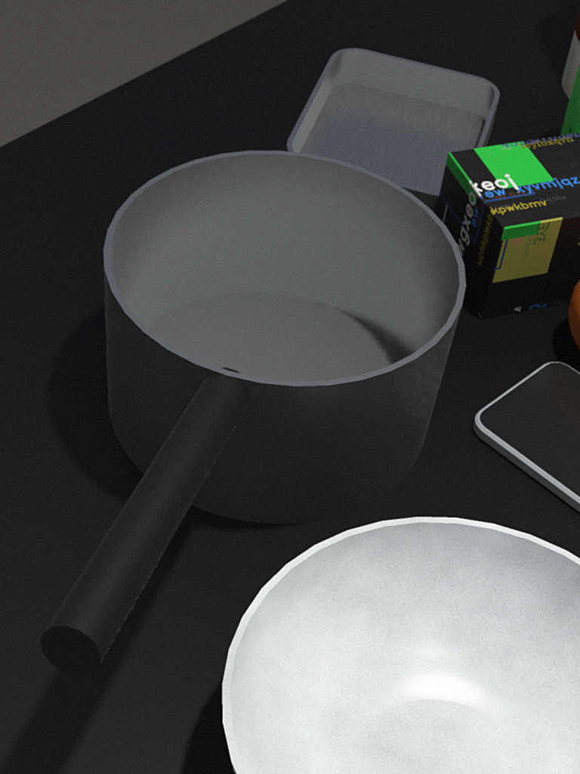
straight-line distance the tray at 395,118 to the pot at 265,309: 21 centimetres
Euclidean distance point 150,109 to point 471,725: 47 centimetres
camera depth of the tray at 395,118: 92 centimetres
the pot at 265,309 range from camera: 78 centimetres
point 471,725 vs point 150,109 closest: point 471,725
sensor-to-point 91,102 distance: 91 centimetres
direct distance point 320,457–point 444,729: 13 centimetres
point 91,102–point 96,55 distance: 164 centimetres
